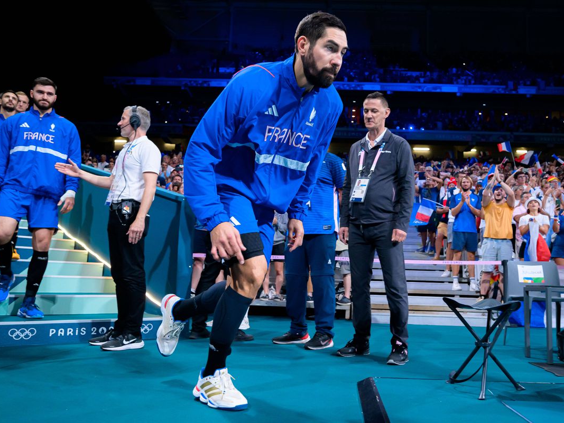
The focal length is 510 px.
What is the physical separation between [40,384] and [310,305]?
13.3 feet

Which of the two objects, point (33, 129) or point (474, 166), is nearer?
point (33, 129)

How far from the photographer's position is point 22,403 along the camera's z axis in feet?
8.37

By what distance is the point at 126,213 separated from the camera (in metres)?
3.83

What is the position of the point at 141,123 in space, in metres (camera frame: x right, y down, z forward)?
(-1.14, -0.72, 4.17)

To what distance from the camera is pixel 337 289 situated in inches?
283

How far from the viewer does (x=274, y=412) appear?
2535 millimetres

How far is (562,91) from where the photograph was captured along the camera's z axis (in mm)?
26267

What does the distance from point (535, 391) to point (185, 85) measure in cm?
2613

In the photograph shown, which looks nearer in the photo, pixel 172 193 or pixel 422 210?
pixel 172 193

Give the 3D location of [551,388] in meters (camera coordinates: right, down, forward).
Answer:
(1.75, 1.15, 3.35)

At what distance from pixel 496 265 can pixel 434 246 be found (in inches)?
141

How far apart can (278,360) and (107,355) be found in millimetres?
1254

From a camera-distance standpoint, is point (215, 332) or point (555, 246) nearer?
point (215, 332)

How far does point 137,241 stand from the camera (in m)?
3.85

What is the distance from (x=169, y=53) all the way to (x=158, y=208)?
26.8m

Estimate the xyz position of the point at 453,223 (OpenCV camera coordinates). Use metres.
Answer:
(2.84, 0.20, 8.48)

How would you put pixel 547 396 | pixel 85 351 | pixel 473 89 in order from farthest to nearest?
pixel 473 89 > pixel 85 351 > pixel 547 396

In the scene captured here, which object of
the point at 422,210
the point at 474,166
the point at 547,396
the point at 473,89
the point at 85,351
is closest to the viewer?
the point at 547,396

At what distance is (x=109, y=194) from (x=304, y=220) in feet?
5.35

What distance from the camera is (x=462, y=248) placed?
27.2 feet

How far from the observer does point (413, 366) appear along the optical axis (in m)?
3.89

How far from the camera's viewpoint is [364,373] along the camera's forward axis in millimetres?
3557
